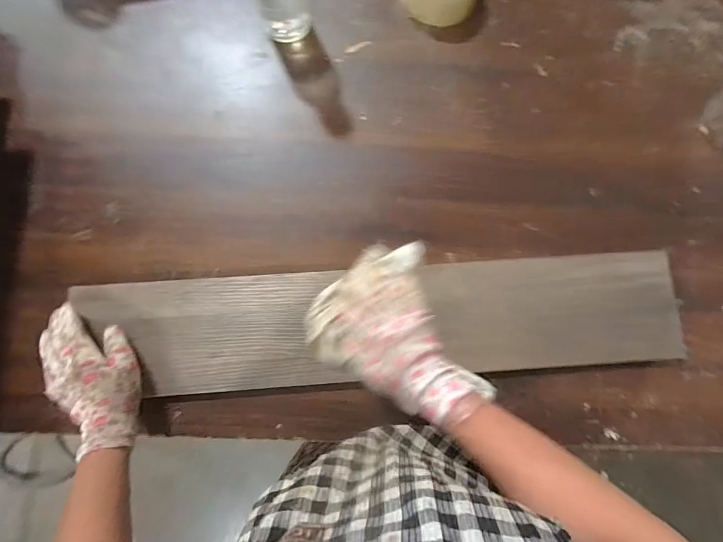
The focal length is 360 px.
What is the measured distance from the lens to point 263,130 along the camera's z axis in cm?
48.6

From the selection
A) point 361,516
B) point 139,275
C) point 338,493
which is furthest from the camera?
point 139,275

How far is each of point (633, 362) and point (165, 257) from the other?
61.5 cm

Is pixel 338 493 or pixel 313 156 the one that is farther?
pixel 313 156

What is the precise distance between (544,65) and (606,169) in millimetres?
172

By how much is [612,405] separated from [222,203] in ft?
1.83

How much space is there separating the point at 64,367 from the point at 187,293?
0.14 m

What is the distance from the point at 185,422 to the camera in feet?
1.42

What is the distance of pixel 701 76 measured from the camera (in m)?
0.51

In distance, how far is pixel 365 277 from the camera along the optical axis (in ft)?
1.44

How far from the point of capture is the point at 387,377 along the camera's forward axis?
394 millimetres

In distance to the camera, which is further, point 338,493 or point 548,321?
point 548,321

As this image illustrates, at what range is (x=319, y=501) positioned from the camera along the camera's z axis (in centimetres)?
29.1

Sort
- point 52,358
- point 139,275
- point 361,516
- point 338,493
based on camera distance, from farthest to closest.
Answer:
point 139,275 > point 52,358 > point 338,493 > point 361,516

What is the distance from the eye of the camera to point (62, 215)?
465 millimetres

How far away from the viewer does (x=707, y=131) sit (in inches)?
19.60

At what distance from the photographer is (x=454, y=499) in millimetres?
249

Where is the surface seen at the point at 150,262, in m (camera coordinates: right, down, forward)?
(-0.271, -0.010, 0.468)

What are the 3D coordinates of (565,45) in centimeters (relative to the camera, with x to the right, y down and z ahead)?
(29.1, -32.3, 51.9)

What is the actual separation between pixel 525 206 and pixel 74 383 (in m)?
0.57

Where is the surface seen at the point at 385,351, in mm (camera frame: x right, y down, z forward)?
(27, 88, 395)

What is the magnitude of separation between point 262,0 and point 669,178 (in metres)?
0.58

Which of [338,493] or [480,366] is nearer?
[338,493]
